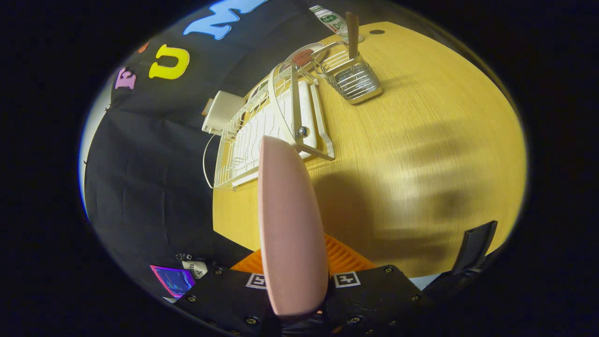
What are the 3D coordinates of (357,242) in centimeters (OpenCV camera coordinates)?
(7.1, 10.5, 18.0)

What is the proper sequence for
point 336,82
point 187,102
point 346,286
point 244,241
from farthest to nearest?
point 187,102 > point 244,241 > point 336,82 > point 346,286

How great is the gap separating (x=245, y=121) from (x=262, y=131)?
0.711 feet

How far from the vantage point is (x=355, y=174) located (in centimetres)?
20.7

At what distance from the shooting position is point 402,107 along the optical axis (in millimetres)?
169

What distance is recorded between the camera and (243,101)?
613 millimetres

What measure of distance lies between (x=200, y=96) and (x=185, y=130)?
1.223 feet

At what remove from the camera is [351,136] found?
0.224 meters

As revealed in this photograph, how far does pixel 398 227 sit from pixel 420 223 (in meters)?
0.029

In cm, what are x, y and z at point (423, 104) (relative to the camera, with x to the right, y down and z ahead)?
(16.9, -11.4, 14.4)

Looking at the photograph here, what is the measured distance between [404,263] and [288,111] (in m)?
0.403

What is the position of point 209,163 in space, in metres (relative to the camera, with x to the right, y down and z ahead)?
(-0.698, -0.092, 0.974)

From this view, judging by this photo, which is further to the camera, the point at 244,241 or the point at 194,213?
the point at 194,213

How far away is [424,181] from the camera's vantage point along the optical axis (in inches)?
5.50

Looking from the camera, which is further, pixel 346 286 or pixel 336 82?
pixel 336 82

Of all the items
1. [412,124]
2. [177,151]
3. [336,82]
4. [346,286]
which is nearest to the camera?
[346,286]

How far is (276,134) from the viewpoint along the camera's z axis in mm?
361

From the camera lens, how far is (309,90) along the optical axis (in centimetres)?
30.0

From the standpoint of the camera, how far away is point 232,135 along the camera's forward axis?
0.553m

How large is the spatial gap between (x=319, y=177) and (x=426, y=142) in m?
0.175

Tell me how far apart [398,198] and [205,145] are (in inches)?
47.58

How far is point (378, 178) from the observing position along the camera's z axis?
0.183 m
